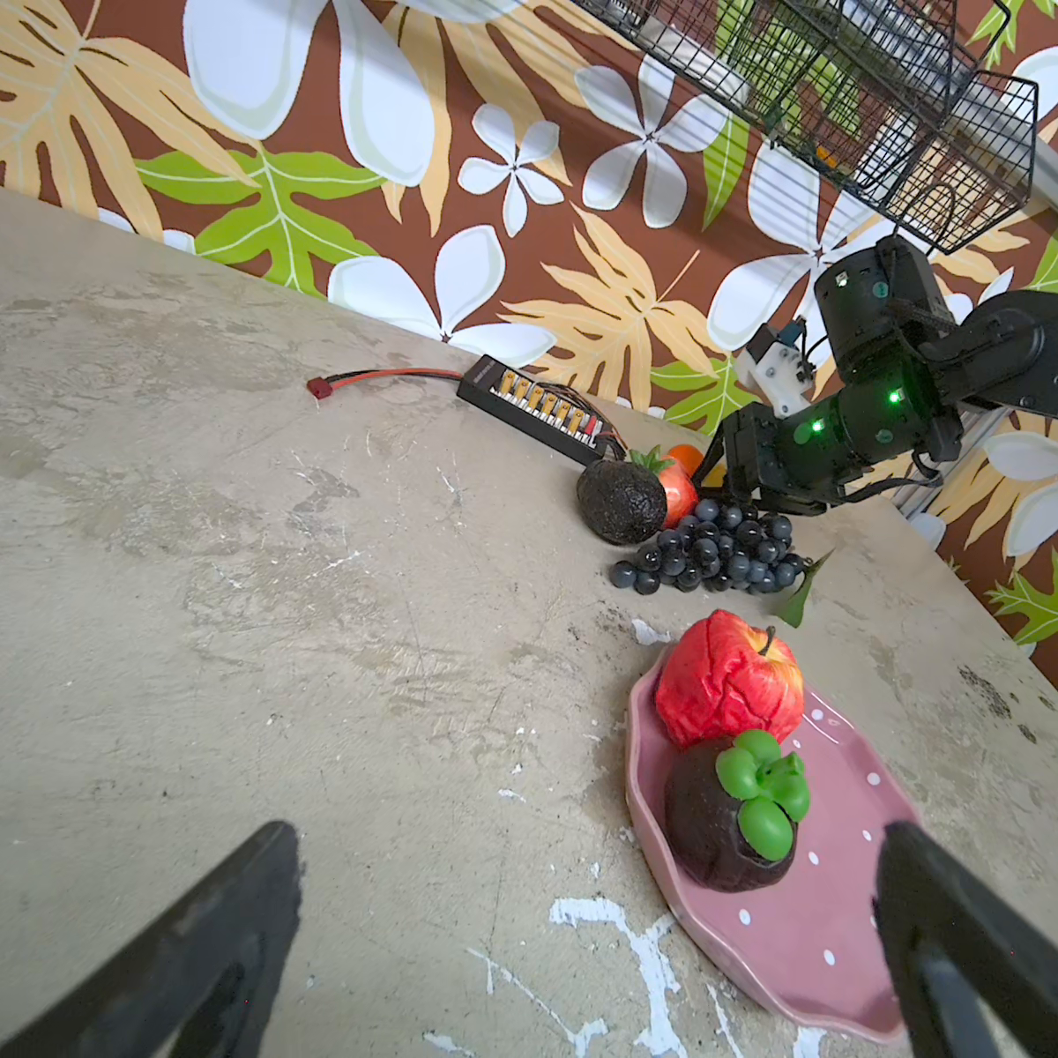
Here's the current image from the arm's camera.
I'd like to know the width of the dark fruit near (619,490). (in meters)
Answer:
about 0.066 meters
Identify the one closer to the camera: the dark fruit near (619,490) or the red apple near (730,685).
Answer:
the red apple
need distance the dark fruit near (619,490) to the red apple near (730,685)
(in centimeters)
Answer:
about 17.1 centimeters
